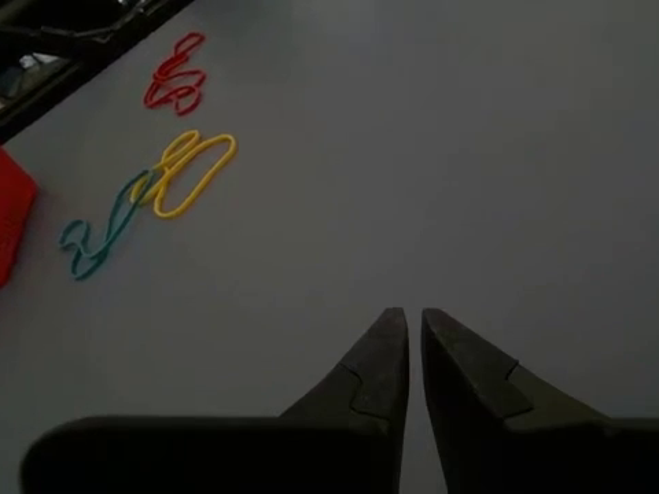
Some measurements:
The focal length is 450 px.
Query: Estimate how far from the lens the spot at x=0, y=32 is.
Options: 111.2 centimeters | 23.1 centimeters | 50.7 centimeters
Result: 50.7 centimeters
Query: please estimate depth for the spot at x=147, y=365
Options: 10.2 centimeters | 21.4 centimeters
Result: 21.4 centimeters
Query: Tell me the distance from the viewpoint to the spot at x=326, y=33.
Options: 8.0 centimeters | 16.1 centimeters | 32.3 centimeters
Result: 32.3 centimeters
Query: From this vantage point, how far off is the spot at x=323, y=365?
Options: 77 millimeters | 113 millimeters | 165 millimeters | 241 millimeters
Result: 165 millimeters
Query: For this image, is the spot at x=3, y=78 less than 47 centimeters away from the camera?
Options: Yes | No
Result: No
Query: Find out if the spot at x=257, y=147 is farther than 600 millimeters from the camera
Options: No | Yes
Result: No
